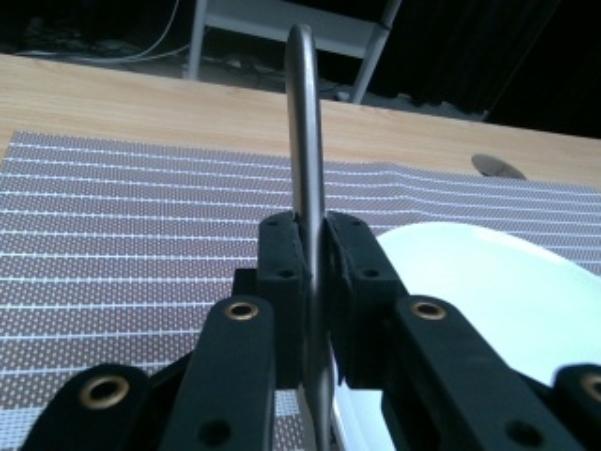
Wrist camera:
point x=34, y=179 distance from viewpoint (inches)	7.3
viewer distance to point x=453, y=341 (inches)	2.5
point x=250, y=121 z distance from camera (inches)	11.3
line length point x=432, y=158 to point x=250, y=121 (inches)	5.8
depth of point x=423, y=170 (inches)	12.2
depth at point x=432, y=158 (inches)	13.0
